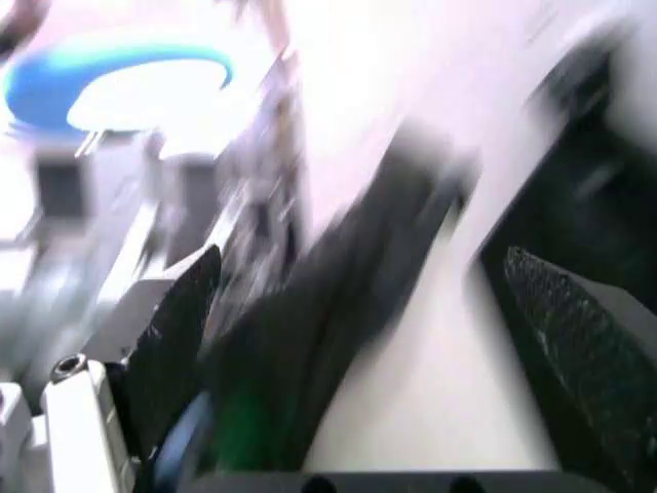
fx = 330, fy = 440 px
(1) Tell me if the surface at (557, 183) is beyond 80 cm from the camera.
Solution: No
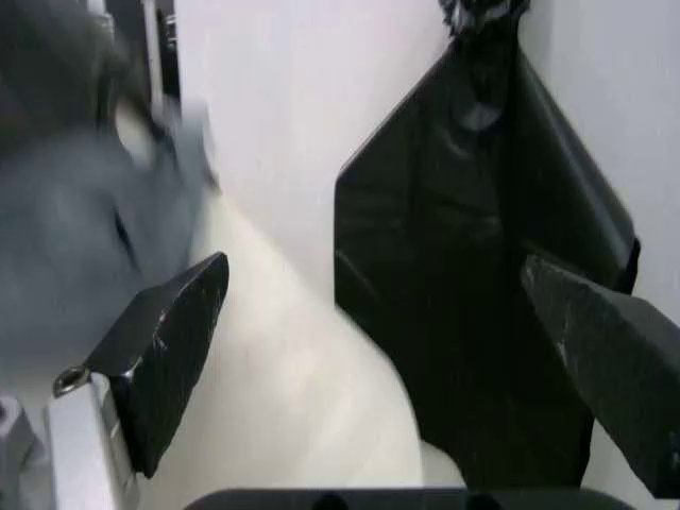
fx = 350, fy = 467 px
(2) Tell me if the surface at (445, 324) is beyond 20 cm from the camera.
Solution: Yes
